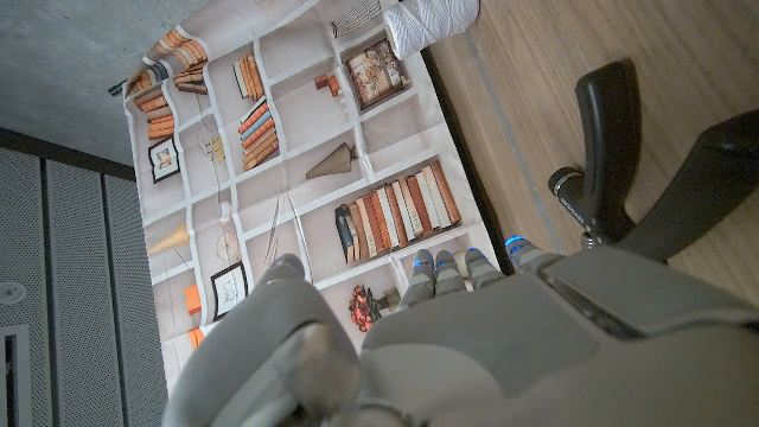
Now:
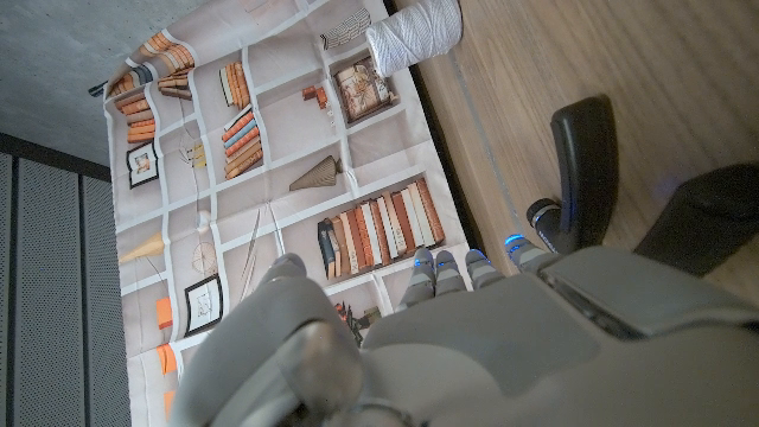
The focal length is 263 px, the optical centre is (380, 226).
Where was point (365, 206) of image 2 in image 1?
[381, 191]
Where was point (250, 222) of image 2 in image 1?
[270, 211]
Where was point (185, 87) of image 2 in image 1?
[201, 82]
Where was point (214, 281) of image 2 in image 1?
[238, 268]
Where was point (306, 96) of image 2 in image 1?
[319, 85]
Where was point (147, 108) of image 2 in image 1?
[165, 105]
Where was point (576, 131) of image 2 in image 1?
[601, 94]
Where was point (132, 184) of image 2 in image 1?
[155, 179]
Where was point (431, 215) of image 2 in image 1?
[446, 197]
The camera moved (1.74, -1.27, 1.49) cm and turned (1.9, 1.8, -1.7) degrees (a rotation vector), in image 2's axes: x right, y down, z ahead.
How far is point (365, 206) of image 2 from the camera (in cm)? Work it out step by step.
Match in image 1: (381, 191)
Lens distortion: small
Corrected for the turn = (381, 191) rotated by (-1.9, -1.8, 1.7) degrees = (374, 200)
Shift in x = 374 - 365 = 9 px, too small to triangulate
Depth by eye ~ 56.5 cm
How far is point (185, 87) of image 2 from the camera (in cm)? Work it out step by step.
Match in image 1: (201, 82)
Lens distortion: small, but non-square pixels can throw off triangulation
Depth by eye ~ 72.4 cm
